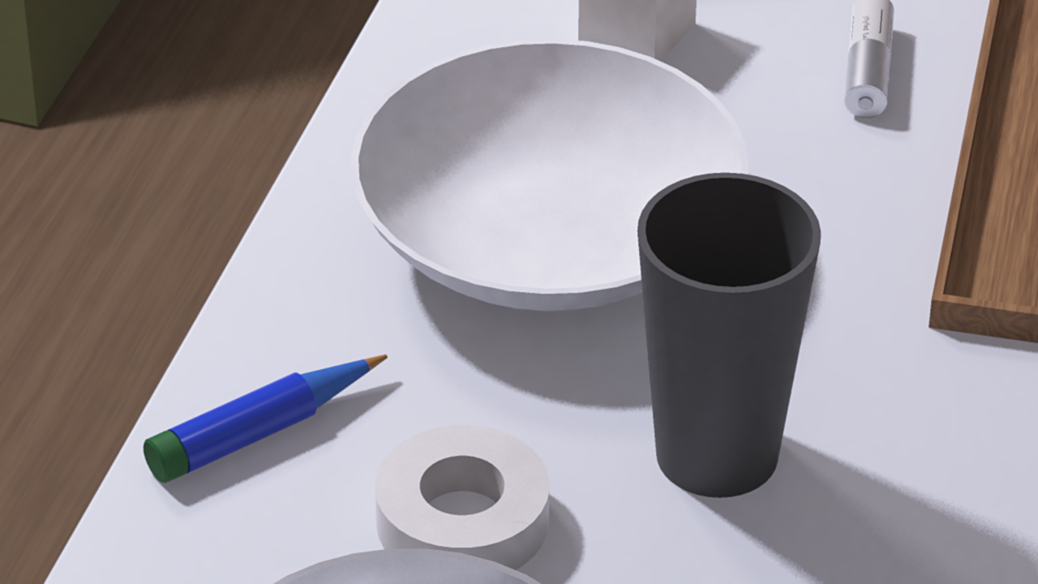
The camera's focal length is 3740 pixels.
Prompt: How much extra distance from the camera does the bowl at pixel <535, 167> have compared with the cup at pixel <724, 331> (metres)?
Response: The extra depth of the bowl at pixel <535, 167> over the cup at pixel <724, 331> is 0.21 m.

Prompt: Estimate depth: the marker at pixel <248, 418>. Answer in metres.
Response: The camera depth at the marker at pixel <248, 418> is 1.44 m.

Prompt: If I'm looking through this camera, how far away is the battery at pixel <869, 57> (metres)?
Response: The depth of the battery at pixel <869, 57> is 1.60 m.

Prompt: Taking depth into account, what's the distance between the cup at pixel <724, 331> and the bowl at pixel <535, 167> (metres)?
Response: Straight-line distance, the cup at pixel <724, 331> to the bowl at pixel <535, 167>: 0.23 m.

